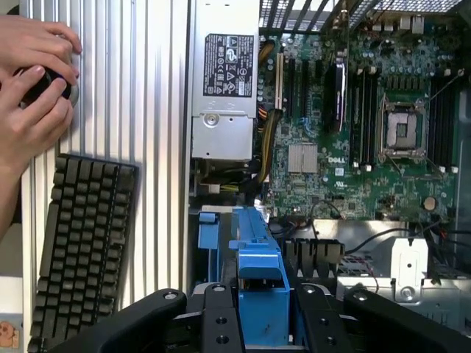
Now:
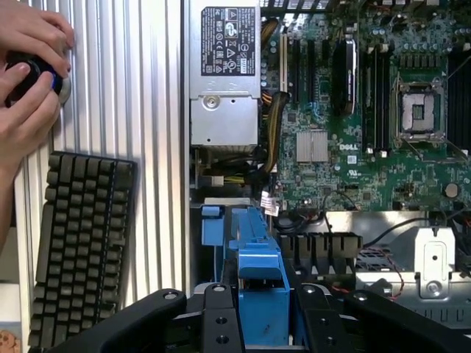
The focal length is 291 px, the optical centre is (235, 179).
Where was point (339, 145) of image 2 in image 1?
[328, 158]
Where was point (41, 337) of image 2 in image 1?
[43, 328]
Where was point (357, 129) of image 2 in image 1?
[345, 143]
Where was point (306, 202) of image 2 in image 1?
[295, 210]
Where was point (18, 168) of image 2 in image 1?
[25, 167]
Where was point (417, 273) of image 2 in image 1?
[393, 279]
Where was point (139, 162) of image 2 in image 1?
[140, 166]
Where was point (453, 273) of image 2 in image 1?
[425, 280]
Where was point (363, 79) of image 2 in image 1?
[352, 97]
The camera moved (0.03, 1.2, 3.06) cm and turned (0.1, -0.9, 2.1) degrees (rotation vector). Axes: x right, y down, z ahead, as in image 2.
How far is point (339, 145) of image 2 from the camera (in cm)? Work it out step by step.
In image 1: (328, 158)
Lens distortion: small
With the camera's turn undone = (328, 158) rotated by (-0.1, 0.9, -2.1) degrees = (332, 155)
Shift in y = 155 - 145 = 10 px
Pixels from centre = 155 - 179 = -24 px
Depth = (focal length * move down - pixels from centre * move ahead) / shift = (291 * 1.2 - (-24) * 3.06) / 10 = (349.2 - (-73.44)) / 10 = 422.64 / 10 = 42.3 cm
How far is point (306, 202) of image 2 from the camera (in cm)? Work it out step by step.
In image 1: (295, 210)
Lens distortion: small
With the camera's turn undone = (295, 210) rotated by (-0.1, 0.9, -2.1) degrees = (301, 208)
Shift in y = 208 - 202 = 6 px, too small to triangulate
Estimated depth: about 42.0 cm
